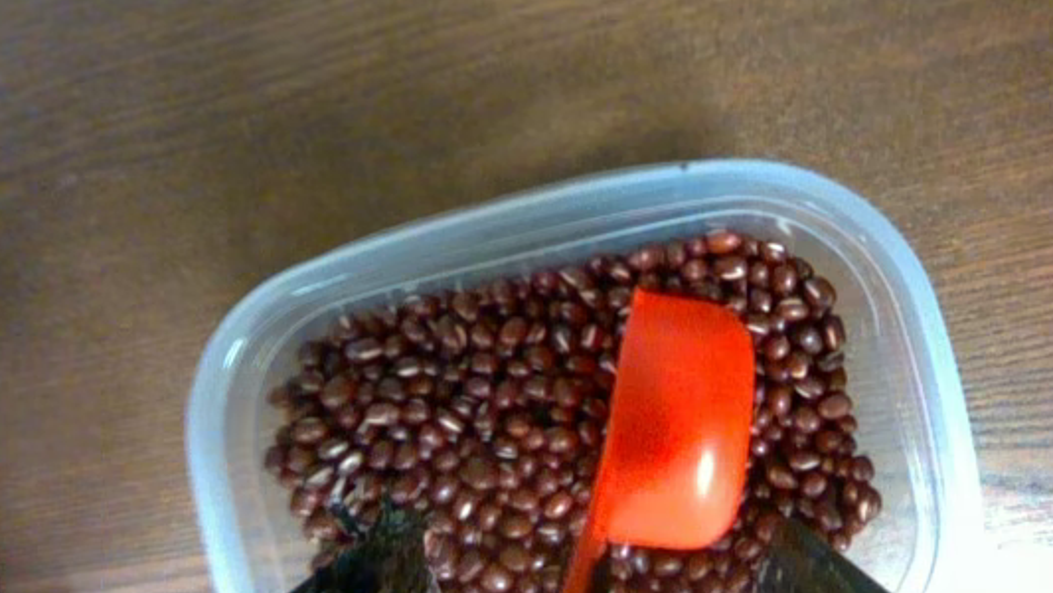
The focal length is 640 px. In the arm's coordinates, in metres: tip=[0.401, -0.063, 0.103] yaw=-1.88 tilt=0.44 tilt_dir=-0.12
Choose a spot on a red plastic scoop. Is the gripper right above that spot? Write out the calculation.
Red plastic scoop: pixel (678, 427)
Going straight down, the gripper lands at: (616, 484)
Offset right in the image ≈ 0.012 m
Offset up in the image ≈ 0.012 m
Image right, in the arm's axes = (cos(yaw), sin(yaw)) = (cos(-1.88), sin(-1.88)) = (-0.304, -0.953)
Image up, in the arm's axes = (-sin(yaw), cos(yaw)) = (0.953, -0.304)
Move = offset right * image right + offset up * image up = 0.012 * (-0.304, -0.953) + 0.012 * (0.953, -0.304) = (0.008, -0.015) m
Target = tip + move = (0.401, -0.063) + (0.008, -0.015) = (0.409, -0.078) m
Length of the move = sqrt(0.008^2 + (-0.015)^2) = 0.017 m
Lined up (within 0.02 m)? 0.017 < 0.02, so yes
